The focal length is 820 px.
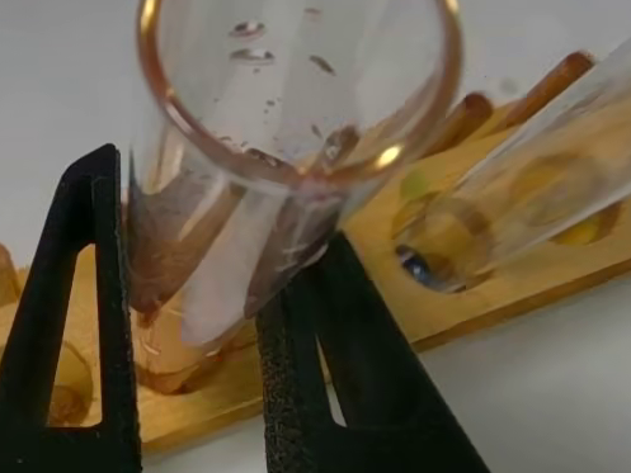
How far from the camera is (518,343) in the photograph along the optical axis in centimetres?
26.9

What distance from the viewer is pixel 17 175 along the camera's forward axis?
0.250 m

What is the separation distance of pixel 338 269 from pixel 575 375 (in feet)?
0.600

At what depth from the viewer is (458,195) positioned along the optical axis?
17.6 centimetres

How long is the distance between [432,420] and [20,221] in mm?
190

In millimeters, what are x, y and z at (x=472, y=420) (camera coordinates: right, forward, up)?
(44, 258, -53)

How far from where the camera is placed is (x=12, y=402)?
81 millimetres

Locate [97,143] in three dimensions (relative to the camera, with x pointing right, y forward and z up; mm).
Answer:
(-71, 259, 30)

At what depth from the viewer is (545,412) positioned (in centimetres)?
26.4

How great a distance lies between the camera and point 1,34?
26.4cm

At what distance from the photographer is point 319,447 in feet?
0.270

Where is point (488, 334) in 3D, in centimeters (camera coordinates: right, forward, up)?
(5.0, 26.8, -2.9)

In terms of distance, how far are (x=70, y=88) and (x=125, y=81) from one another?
19mm

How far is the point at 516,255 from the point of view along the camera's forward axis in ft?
0.580

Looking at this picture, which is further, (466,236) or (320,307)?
(466,236)

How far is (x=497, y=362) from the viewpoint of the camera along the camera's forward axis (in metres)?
0.266

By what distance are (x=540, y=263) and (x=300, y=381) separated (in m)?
0.112

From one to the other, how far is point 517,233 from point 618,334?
0.125m

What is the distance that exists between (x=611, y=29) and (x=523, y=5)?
0.030 meters
